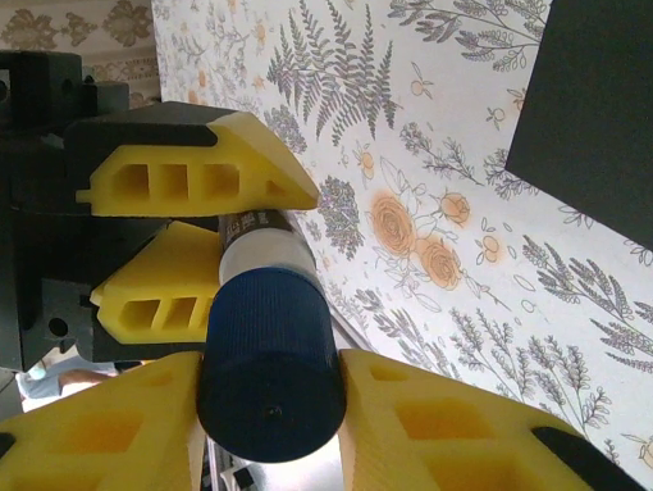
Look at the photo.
the depth at the dark blue cap at pixel column 270, row 401? Give it in inches. Leave out the unit.
3.2

What would a ruler say the dark blue cap at pixel column 270, row 401 is, lengthwise? Give it in inches. Leave out the unit.
1.3

Can you estimate how wide the dark blue cap at pixel column 270, row 401 actually is? Give it in inches. Leave out the unit.
0.9

